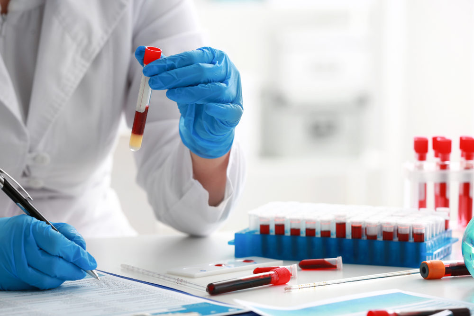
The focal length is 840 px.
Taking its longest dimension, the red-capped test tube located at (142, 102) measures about 11 centimetres.
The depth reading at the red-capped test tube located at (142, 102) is 84 centimetres.
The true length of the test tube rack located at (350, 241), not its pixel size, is 23 centimetres.
